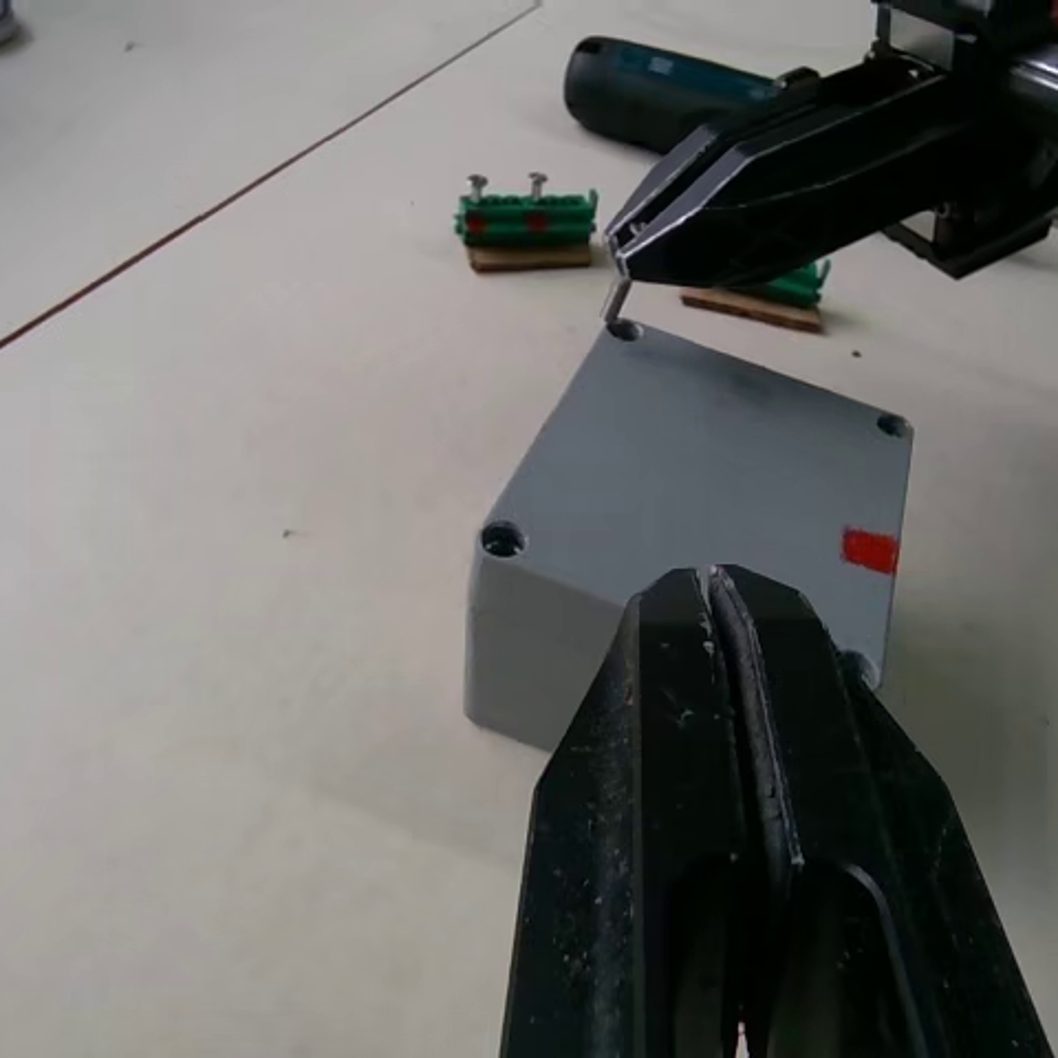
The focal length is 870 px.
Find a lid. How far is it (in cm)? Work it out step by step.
Position in the image: (732, 452)
Opposite edges: (539, 434), (897, 558)
Size in pixels = √((897 - 539)² + (558 - 434)²) = 379 px
Real size ≈ 7.1 cm
Distance = focal length × real size / size in pixels = 870 × 7.1 / 379 = 16.3 cm
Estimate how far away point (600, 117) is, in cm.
35.5
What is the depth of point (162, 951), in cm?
14.4
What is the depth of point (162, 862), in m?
0.15
